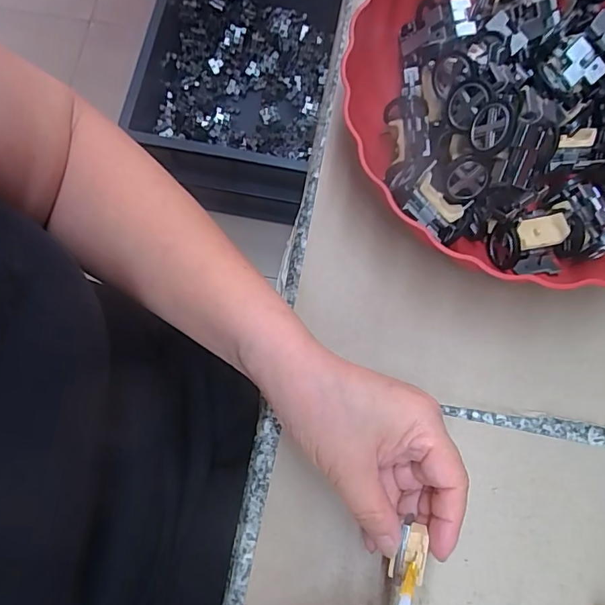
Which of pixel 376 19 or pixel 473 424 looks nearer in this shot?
pixel 473 424

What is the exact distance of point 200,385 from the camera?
1.256 feet

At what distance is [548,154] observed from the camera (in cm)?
29.0

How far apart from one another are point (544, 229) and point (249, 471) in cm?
23.2

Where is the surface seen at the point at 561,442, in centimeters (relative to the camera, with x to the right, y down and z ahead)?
(15.9, 8.7, 28.0)

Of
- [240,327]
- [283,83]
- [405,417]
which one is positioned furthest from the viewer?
[283,83]

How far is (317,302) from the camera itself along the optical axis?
12.11 inches

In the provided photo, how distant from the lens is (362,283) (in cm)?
31.2

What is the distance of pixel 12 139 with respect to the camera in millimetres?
248

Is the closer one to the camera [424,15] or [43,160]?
[43,160]

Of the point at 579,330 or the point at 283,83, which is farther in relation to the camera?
the point at 283,83

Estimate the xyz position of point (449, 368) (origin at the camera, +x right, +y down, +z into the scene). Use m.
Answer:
(0.093, 0.044, 0.294)

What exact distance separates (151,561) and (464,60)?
371 mm

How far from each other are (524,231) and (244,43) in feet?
3.427

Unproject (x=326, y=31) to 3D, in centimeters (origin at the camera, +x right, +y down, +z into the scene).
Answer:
(5.3, -56.6, 112.0)

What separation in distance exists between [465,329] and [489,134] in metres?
0.111

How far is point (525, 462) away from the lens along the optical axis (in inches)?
10.81

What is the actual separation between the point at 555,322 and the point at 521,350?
31mm

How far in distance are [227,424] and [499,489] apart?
0.219 meters

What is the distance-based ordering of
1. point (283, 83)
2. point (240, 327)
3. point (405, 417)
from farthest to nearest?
point (283, 83)
point (240, 327)
point (405, 417)

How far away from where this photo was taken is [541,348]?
29.8 cm

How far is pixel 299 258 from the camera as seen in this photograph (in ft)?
1.047

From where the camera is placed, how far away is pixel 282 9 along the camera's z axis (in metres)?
1.131
